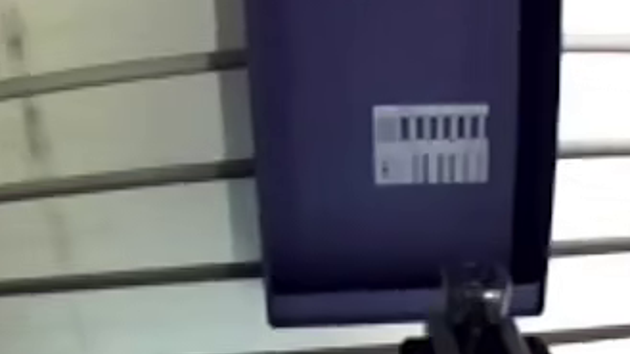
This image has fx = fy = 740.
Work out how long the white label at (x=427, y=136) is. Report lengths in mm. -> 50 mm or so.
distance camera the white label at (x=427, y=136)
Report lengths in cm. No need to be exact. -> I'd say 32 cm.
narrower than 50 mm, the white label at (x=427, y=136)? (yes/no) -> Yes.
